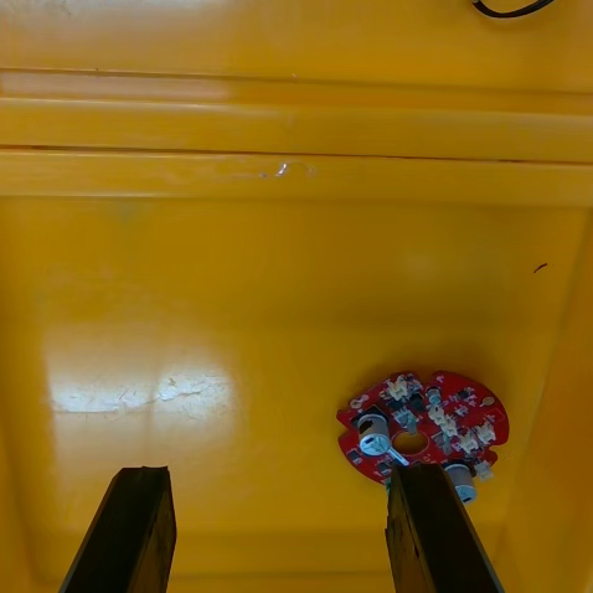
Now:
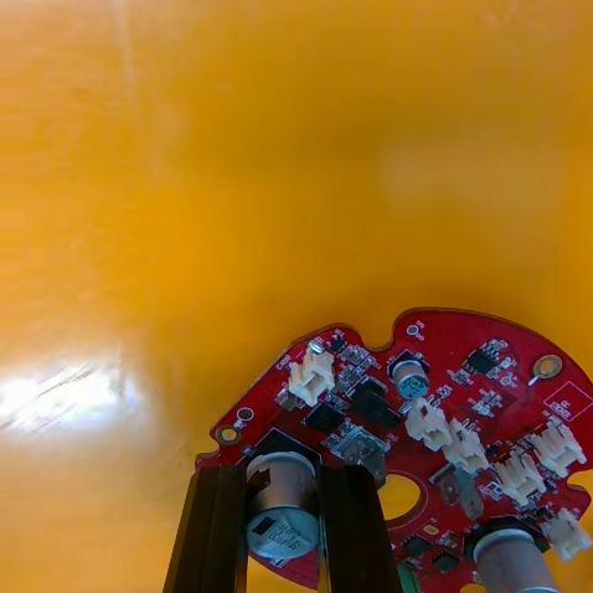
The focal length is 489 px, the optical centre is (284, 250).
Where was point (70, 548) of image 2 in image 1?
[201, 501]
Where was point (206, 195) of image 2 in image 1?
[308, 337]
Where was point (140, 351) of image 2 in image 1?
[263, 402]
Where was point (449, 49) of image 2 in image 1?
[426, 287]
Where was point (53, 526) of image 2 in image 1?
[197, 487]
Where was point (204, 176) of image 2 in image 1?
[308, 329]
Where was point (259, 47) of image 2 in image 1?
[342, 281]
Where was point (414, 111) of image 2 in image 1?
[408, 310]
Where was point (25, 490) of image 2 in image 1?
[188, 465]
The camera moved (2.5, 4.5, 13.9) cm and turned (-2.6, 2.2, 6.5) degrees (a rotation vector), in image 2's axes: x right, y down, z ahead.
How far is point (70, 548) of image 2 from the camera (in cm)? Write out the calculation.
Match in image 1: (201, 501)
Lens distortion: small
Corrected for the turn = (201, 501) rotated by (2.6, -2.2, -6.5) degrees = (211, 484)
Disparity in x = 211 - 70 = 141 px
Pixels from centre = 211 - 284 = -73 px
Depth = (focal length * move right - pixels from centre * move ahead) / disparity = (489 * 2.5 - (-73) * 13.9) / 141 = (1222.5 - (-1014.7)) / 141 = 2237.2 / 141 = 15.9 cm
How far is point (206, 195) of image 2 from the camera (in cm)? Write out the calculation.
Match in image 1: (308, 337)
Lens distortion: small
Corrected for the turn = (308, 337) rotated by (2.6, -2.2, -6.5) degrees = (297, 312)
Disparity in y = 312 - 195 = 117 px
Pixels from centre = 312 - 250 = 62 px
Depth = (focal length * move down - pixels from centre * move ahead) / disparity = (489 * 4.5 - 62 * 13.9) / 117 = (2200.5 - 861.8) / 117 = 1338.7 / 117 = 11.4 cm
